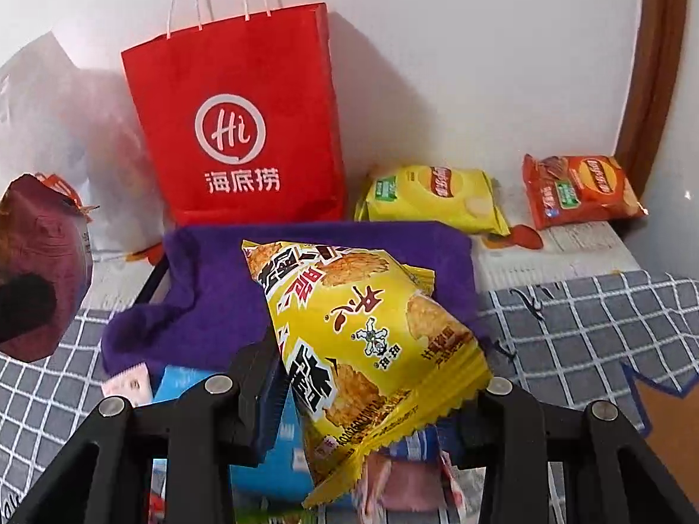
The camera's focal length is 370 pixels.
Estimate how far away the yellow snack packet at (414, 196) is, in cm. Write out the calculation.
Actual span: about 16.7 cm
Endpoints: (365, 192), (495, 203)
Span in pixels = sqrt((495 - 365)^2 + (203 - 192)^2) = 130 px
Depth = focal length * actual span / span in pixels = 370 * 16.7 / 130 = 47.5 cm
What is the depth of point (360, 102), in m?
0.47
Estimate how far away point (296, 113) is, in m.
0.36
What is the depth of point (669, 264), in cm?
41.7
